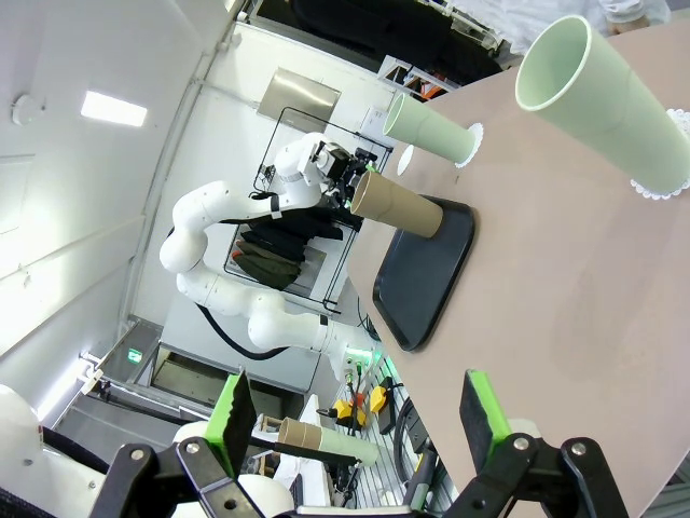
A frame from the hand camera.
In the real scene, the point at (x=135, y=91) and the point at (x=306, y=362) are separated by three hundred fifty-six centimetres, point to point.
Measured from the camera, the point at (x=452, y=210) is sixty-seven centimetres away.
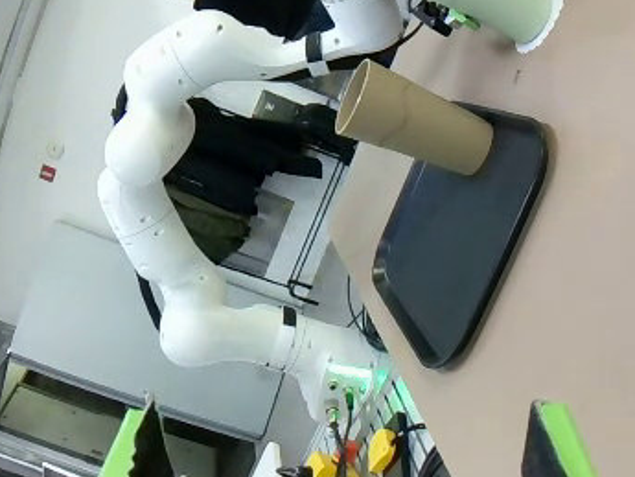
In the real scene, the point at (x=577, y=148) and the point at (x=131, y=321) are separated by four hundred twenty-eight centimetres, point to point.
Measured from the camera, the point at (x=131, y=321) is four hundred forty-nine centimetres away.
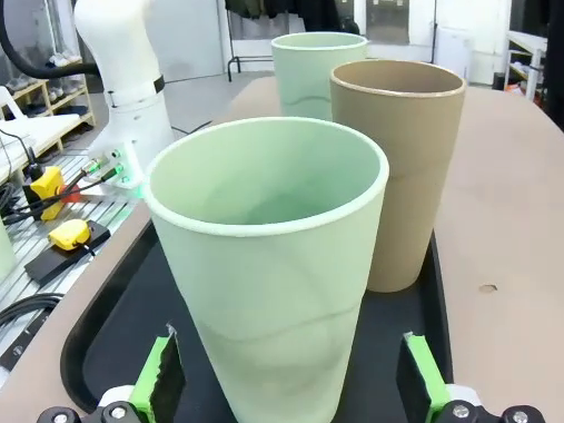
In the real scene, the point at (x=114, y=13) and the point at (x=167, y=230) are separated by fifty-seven centimetres, point to point.
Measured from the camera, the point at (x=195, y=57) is three hundred eighty-eight centimetres away.
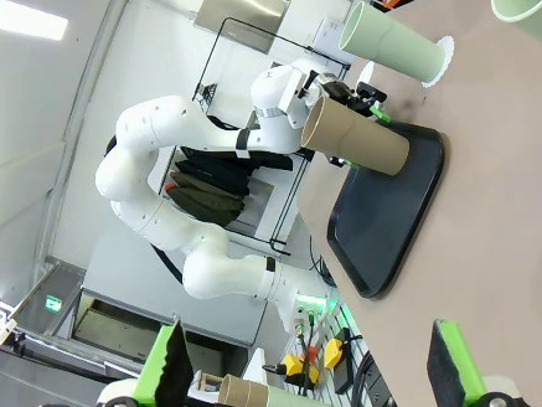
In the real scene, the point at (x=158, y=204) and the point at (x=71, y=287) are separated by four hundred eighteen centimetres, point to point.
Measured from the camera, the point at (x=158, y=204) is one hundred nine centimetres away.
